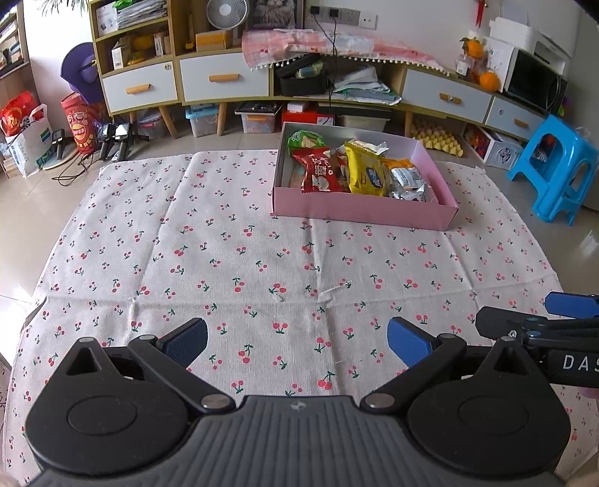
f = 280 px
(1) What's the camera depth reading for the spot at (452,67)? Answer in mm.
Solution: approximately 961 mm
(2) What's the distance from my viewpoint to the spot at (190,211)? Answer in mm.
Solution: approximately 356 mm
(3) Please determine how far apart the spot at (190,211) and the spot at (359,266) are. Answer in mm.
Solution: approximately 232 mm
